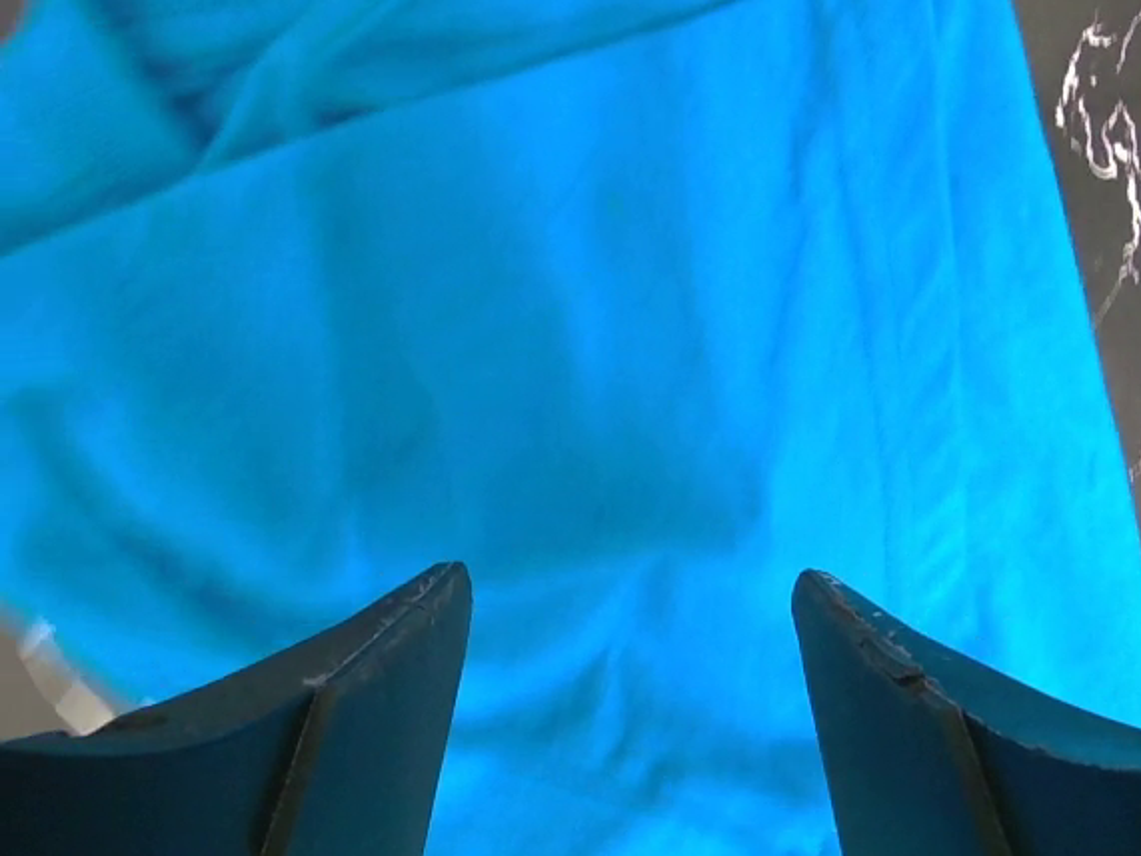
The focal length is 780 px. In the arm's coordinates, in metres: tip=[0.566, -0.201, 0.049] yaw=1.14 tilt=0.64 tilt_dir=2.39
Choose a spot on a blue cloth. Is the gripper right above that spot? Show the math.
Blue cloth: pixel (642, 309)
Going straight down, the gripper lands at: (609, 548)
Offset right in the image ≈ 0.007 m
Offset up in the image ≈ 0.050 m
Image right, in the arm's axes = (cos(yaw), sin(yaw)) = (cos(1.14), sin(1.14)) = (0.418, 0.909)
Image up, in the arm's axes = (-sin(yaw), cos(yaw)) = (-0.909, 0.418)
Move = offset right × image right + offset up × image up = 0.007 × (0.418, 0.909) + 0.050 × (-0.909, 0.418) = (-0.043, 0.027) m
Goal = tip + move = (0.566, -0.201) + (-0.043, 0.027) = (0.523, -0.174) m
Length of the move = √((-0.043)² + 0.027²) = 0.051 m
Lined up (within 0.02 m)? 0.051 ≥ 0.02, so no
